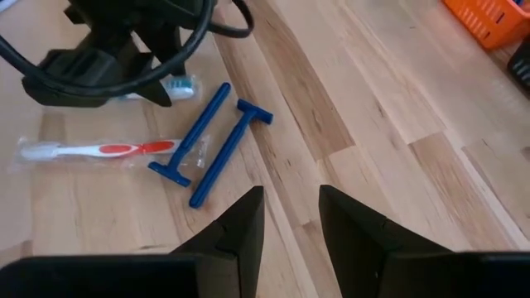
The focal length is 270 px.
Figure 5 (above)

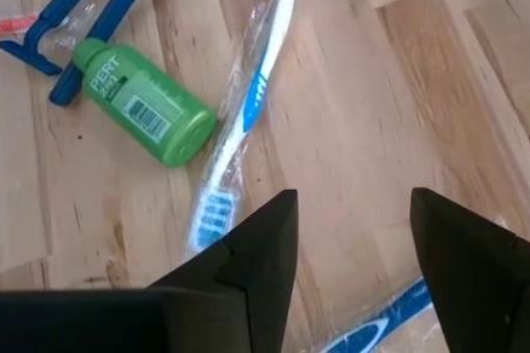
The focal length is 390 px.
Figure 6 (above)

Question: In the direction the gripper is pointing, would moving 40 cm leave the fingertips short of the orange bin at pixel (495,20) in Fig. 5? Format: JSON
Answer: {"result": false}

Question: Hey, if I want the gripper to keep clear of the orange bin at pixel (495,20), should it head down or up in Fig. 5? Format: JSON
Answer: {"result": "down"}

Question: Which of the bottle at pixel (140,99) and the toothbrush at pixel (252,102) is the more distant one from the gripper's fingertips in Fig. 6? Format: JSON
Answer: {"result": "bottle"}

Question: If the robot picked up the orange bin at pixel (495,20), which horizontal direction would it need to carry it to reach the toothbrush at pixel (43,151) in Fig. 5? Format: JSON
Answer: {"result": "left"}

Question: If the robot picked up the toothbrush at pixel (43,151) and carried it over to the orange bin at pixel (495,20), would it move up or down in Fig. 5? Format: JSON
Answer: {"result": "up"}

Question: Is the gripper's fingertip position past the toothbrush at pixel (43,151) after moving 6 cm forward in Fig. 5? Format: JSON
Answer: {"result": false}

